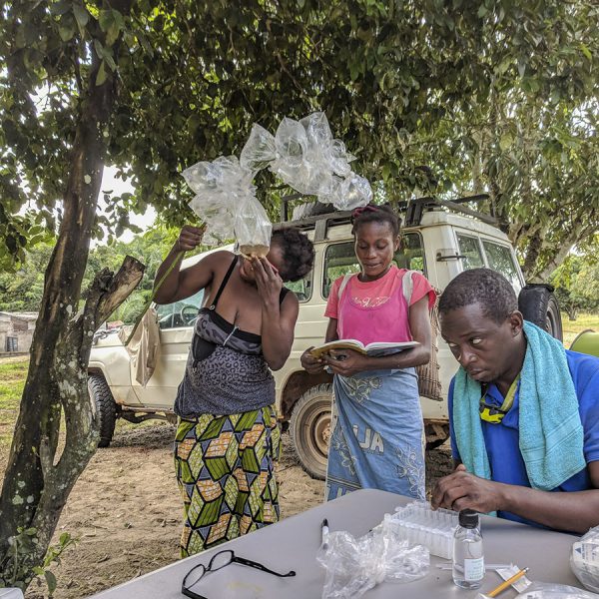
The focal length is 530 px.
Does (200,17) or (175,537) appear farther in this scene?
(175,537)

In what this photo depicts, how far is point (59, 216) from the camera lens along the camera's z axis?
313 centimetres

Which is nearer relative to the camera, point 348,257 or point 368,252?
point 368,252

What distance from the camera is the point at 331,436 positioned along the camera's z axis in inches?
93.6

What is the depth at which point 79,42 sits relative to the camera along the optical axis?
7.39 ft

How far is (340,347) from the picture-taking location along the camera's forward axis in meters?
2.13

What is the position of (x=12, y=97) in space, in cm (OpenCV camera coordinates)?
(-133, -93, 244)

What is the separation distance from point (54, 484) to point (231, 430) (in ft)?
2.14

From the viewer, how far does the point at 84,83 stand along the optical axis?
105 inches

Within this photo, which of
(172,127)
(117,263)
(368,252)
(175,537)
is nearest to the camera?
(368,252)

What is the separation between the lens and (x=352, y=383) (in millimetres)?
2291

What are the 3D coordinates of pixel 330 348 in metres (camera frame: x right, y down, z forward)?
(0.13, 0.20, 2.15)

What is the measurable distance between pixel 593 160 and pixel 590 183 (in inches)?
12.0

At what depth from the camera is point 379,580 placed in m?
1.00

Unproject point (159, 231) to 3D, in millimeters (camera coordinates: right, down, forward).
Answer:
(-1418, -691, 5332)

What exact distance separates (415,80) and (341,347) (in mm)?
1377

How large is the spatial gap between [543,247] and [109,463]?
7.13 metres

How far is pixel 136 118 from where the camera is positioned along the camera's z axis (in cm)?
282

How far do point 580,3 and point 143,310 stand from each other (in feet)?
9.29

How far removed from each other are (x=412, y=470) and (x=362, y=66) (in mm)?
1741

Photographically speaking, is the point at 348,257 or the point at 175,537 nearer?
the point at 175,537

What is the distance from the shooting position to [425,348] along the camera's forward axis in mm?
2203

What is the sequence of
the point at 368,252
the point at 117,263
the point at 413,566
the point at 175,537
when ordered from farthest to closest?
the point at 117,263 > the point at 175,537 > the point at 368,252 > the point at 413,566
